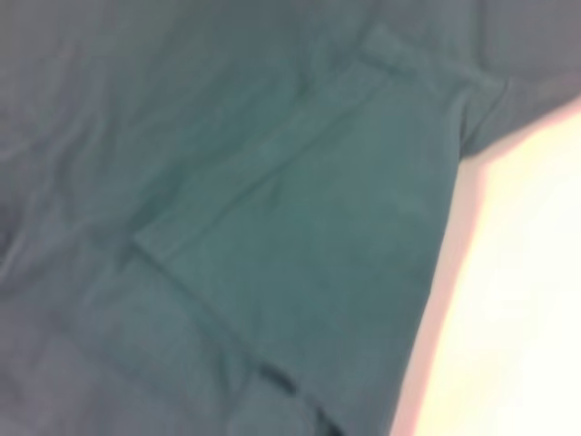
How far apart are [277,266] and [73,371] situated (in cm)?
10.3

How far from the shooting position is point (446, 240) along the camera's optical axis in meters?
0.287

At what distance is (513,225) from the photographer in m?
0.292

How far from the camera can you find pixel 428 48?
0.332m

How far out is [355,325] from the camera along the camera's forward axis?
0.263 m

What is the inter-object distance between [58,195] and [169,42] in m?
0.110

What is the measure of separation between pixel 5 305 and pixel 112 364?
0.057 metres

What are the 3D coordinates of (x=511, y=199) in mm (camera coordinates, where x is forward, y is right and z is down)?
(298, 116, -11)

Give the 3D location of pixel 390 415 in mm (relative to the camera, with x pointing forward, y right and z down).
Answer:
(249, 42, 88)

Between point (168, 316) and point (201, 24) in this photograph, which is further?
point (201, 24)

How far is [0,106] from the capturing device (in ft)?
0.964

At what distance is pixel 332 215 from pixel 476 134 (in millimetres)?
97

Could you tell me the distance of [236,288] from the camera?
265mm

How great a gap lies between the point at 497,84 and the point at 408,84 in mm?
52

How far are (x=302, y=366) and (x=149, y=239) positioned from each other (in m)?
0.097

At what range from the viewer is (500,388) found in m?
0.259

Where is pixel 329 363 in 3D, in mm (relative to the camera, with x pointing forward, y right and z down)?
(255, 15, 67)

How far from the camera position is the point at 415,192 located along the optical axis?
0.959ft

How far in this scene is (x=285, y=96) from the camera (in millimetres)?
311
